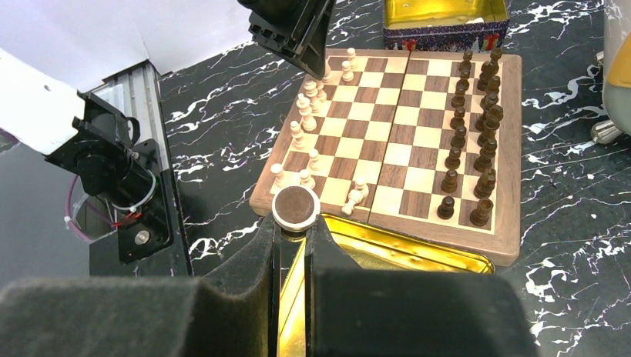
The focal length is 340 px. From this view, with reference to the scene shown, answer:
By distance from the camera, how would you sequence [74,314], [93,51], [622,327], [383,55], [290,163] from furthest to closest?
[93,51] → [383,55] → [290,163] → [622,327] → [74,314]

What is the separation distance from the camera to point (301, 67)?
1.255 feet

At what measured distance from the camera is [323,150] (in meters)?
0.42

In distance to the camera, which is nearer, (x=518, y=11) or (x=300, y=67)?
(x=300, y=67)

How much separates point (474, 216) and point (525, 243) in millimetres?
63

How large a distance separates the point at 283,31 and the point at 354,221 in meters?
0.21

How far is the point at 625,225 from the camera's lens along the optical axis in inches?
12.74

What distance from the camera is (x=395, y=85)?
0.45 metres

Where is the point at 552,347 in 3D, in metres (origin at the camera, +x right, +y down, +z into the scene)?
(0.204, 0.145, 0.282)

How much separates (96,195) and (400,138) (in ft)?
1.20

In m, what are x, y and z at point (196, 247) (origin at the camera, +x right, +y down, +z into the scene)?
(-0.146, 0.084, 0.406)

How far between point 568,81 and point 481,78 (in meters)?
0.13

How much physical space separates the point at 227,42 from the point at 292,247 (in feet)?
2.04

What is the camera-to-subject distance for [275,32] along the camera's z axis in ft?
1.15

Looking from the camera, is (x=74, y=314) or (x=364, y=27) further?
(x=364, y=27)

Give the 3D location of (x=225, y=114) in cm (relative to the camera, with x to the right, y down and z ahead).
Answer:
(-14.3, -10.2, 52.9)

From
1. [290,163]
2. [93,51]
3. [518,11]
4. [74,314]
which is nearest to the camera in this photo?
[74,314]

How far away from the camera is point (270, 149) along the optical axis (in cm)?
46.9

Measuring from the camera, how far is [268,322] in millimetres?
62

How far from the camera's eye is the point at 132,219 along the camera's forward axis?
0.44m

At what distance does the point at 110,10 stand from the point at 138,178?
1.137ft

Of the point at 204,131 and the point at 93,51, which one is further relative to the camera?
the point at 93,51

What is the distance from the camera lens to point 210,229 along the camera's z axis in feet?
1.37
